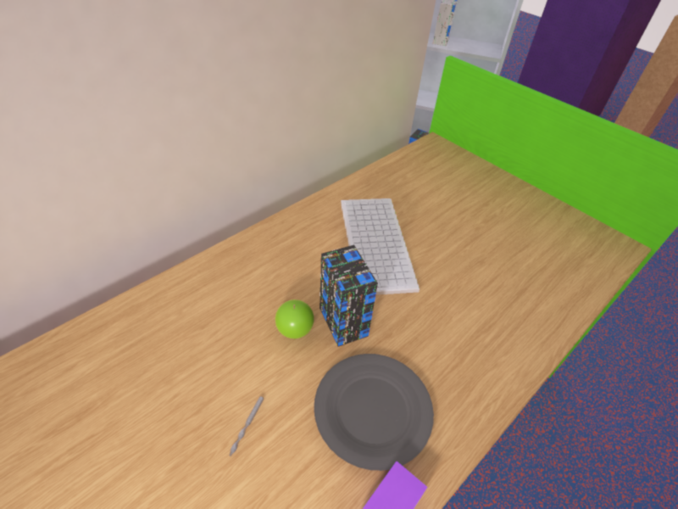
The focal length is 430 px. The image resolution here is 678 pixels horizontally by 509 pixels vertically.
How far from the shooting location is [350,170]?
1353mm

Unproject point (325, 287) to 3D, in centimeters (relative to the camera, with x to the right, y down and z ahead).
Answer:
(-2.6, 6.0, 78.9)

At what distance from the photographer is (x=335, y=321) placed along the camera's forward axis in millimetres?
783

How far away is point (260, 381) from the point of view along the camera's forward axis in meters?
0.758

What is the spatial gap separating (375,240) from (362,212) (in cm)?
10.4

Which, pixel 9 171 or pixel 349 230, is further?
pixel 349 230

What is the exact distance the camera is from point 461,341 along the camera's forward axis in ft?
2.741

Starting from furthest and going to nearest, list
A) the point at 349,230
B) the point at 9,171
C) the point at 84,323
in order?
the point at 349,230
the point at 84,323
the point at 9,171

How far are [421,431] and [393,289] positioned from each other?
11.56 inches

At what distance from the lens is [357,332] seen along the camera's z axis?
80.2 cm

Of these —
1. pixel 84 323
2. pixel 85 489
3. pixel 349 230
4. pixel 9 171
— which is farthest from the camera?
pixel 349 230

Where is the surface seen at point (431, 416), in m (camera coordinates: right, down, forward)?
(0.154, 0.270, 0.714)

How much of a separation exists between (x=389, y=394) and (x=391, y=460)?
0.370 feet

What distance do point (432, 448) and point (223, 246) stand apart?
60.3 centimetres

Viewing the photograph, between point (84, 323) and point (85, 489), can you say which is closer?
point (85, 489)

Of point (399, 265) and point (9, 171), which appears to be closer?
point (9, 171)

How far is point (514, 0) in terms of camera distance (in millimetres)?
1909

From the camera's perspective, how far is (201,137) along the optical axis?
90.9 cm

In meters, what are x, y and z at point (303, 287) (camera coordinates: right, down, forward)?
(-0.074, 0.069, 0.909)

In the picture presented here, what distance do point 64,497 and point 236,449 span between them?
0.246 m

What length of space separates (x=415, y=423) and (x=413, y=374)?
0.087 m

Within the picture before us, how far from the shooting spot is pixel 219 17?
79.1 cm

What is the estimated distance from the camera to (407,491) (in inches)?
23.68
